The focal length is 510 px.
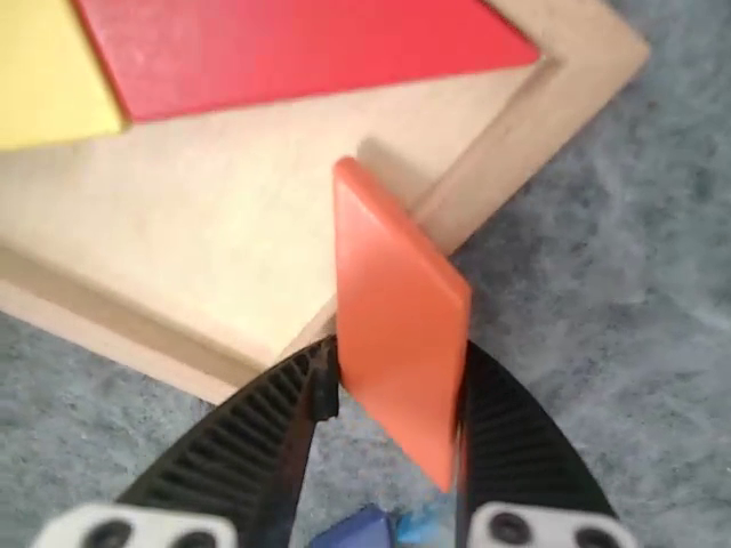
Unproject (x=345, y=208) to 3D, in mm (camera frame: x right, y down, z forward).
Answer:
(-5, -12, 92)

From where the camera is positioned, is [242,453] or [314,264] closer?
[242,453]

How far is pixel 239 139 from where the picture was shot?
0.324ft

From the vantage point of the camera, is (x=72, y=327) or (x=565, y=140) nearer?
(x=565, y=140)

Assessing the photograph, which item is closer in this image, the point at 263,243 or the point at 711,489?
the point at 263,243

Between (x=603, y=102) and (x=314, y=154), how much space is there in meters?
0.052

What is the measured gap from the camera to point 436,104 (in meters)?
0.093

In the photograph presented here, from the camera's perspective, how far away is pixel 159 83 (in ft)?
0.283

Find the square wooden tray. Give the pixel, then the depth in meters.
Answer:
(537,126), 0.089 meters

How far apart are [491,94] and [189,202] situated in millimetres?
64

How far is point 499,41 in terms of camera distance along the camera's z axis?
80 mm

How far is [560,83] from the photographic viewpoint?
84mm

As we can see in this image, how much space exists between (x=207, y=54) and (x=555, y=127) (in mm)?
59

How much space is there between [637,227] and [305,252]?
0.070m

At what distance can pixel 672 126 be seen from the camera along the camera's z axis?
0.094 metres

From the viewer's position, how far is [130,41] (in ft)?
0.270

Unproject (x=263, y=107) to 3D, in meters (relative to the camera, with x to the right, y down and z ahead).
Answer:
(-0.021, -0.031, 0.095)

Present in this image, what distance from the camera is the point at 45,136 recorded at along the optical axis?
3.59 inches
